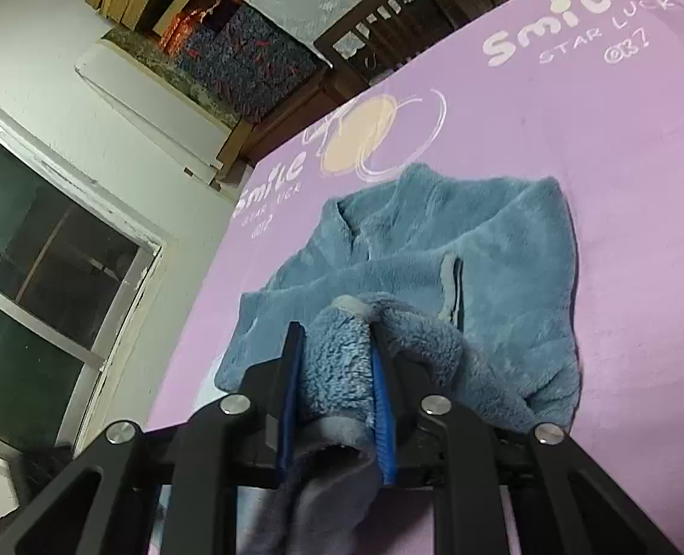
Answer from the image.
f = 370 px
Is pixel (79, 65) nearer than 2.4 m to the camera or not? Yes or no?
Yes.
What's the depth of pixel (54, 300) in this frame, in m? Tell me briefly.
Estimated at 1.134 m.
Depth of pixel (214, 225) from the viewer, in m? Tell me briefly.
Roughly 1.514 m from the viewpoint.
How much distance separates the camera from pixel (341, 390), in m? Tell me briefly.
0.094 m, roughly.
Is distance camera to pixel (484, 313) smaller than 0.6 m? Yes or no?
Yes.
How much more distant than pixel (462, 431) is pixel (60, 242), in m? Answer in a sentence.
My estimate is 1.095 m.
